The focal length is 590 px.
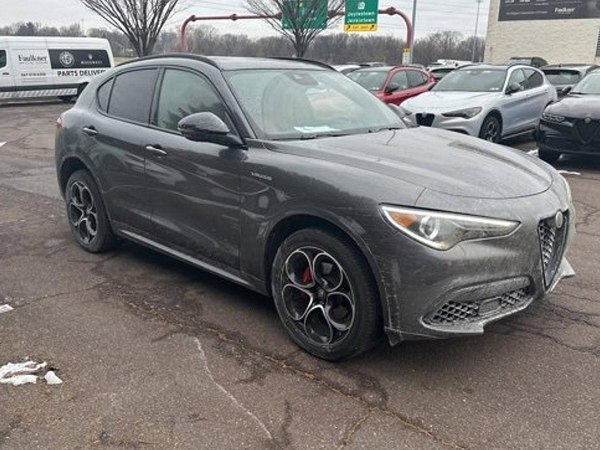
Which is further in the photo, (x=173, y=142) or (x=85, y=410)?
(x=173, y=142)

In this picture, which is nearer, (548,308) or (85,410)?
(85,410)

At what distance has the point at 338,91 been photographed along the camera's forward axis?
4443mm

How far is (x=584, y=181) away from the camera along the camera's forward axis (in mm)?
8632

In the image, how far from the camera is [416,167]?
10.7ft

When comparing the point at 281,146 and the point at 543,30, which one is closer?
the point at 281,146

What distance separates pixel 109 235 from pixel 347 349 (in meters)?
2.76

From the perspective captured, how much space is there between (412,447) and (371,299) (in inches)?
29.5

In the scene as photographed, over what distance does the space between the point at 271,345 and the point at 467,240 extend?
1.35 m

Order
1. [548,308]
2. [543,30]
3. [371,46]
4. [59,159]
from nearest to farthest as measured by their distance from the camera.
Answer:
[548,308]
[59,159]
[543,30]
[371,46]

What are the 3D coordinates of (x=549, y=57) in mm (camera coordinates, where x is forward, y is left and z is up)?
(34212, -14570, 9784)

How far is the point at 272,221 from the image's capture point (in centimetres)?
342

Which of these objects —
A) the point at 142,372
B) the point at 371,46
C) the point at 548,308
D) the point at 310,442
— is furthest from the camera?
the point at 371,46

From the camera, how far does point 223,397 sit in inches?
118

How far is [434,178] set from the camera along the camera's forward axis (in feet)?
10.2

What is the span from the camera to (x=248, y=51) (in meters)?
43.4

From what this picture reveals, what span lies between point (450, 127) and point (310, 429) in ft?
25.4

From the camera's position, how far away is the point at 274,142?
3.57 metres

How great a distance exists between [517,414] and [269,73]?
276cm

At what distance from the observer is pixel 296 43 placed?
26595 millimetres

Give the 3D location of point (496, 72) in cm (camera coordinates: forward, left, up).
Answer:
(1112, -372, 289)

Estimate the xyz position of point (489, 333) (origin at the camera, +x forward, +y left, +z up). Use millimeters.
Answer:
(3661, -1190, -681)

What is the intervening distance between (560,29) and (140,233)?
115 ft
